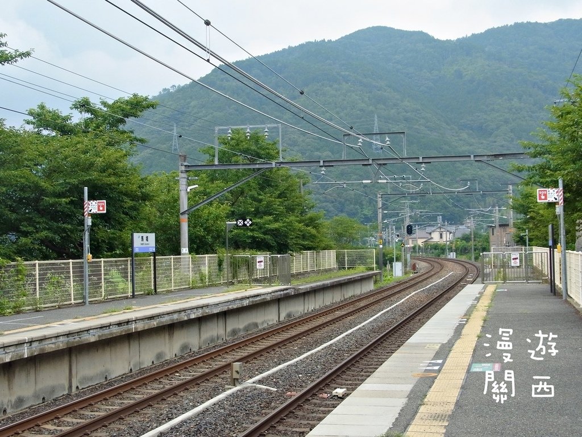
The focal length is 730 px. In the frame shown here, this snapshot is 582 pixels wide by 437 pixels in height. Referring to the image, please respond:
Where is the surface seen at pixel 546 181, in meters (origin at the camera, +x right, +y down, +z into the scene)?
(8.40, -1.22, 24.16)

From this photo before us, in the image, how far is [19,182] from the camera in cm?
2655

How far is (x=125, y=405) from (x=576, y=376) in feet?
22.5

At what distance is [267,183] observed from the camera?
185ft

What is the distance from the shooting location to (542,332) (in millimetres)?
16281

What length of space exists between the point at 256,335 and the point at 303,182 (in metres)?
48.2

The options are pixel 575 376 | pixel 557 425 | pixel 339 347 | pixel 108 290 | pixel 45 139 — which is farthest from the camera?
pixel 45 139

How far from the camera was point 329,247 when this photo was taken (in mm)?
65938

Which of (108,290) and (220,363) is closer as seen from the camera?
(220,363)

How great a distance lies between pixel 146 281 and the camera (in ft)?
95.2

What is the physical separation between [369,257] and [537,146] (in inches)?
1651

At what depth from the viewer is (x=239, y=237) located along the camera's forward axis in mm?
48375

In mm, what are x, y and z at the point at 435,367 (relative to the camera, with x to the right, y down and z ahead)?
(2562, 2632, 13016)

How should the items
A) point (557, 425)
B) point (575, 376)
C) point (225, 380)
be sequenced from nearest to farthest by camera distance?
point (557, 425) < point (575, 376) < point (225, 380)

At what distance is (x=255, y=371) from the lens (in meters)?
14.9

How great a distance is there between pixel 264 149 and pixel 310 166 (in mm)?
24115

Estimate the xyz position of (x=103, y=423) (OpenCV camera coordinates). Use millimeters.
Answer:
(-2650, 2891, 10398)

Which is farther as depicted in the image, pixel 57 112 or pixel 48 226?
pixel 57 112

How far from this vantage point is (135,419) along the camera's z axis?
10.7 meters

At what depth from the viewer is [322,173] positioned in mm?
40188

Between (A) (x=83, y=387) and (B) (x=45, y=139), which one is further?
(B) (x=45, y=139)

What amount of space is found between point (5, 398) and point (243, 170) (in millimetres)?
45472

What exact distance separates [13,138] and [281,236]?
1023 inches
